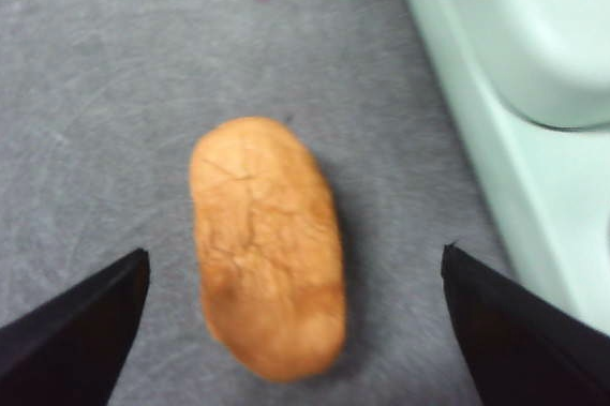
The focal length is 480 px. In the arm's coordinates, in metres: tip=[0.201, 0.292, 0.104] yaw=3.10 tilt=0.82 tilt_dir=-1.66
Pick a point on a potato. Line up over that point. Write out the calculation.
Potato: at (269, 245)
Spot straight below the gripper: (291, 286)
Error right in the image ≈ -0.008 m
Error up in the image ≈ 0.013 m
Image right, in the arm's axes = (cos(yaw), sin(yaw)) = (cos(3.10), sin(3.10)) = (-0.999, 0.042)
Image up, in the arm's axes = (-sin(yaw), cos(yaw)) = (-0.042, -0.999)
Move = error right × image right + error up × image up = -0.008 × (-0.999, 0.042) + 0.013 × (-0.042, -0.999) = (0.007, -0.013) m
Goal = tip + move = (0.201, 0.292) + (0.007, -0.013) = (0.208, 0.279) m
Distance to move = √(0.007² + (-0.013)²) = 0.015 m
Lined up to begin with (within 0.02 m)? 0.015 < 0.02, so yes
